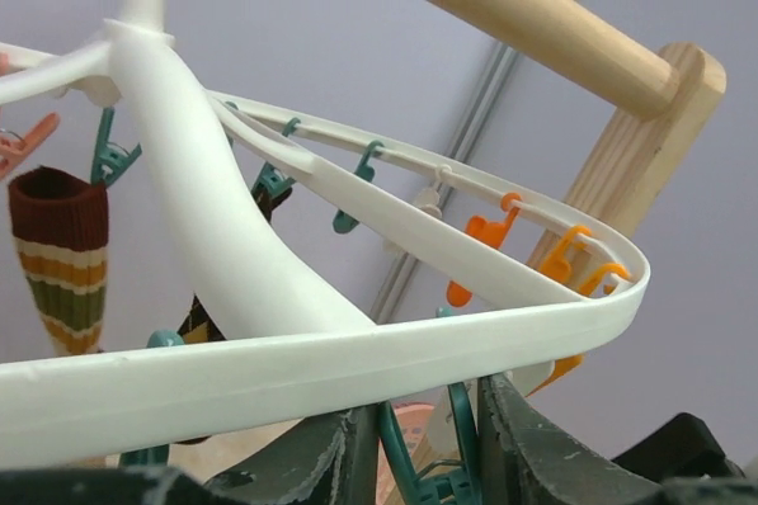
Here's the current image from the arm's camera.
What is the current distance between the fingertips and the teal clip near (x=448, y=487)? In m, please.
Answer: 0.030 m
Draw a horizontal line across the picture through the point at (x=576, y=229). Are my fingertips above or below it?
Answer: below
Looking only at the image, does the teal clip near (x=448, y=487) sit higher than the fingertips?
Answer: no
